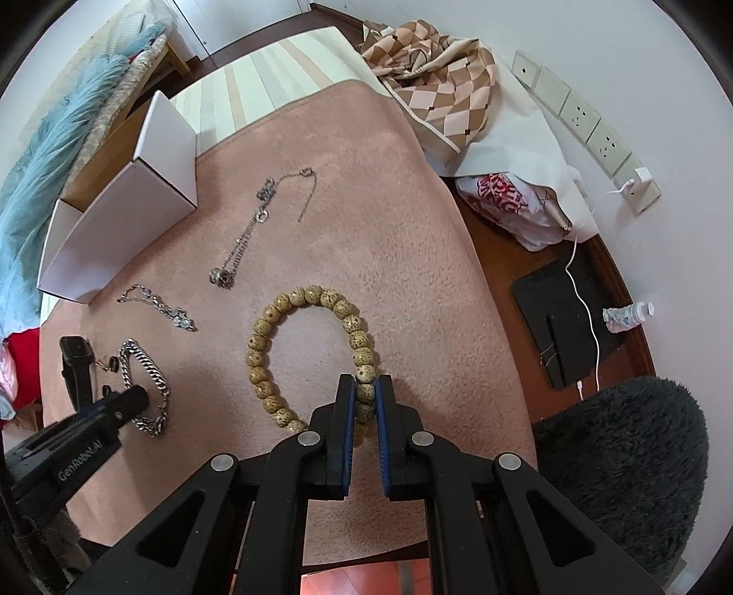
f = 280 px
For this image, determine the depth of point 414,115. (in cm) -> 50.3 centimeters.
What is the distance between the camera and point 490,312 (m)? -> 0.137 meters.
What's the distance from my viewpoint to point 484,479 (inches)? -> 2.4 inches.
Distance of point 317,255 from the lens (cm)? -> 15.4 centimeters.
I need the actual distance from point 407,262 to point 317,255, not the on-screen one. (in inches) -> 1.9 inches.
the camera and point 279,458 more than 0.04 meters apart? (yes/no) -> Yes.
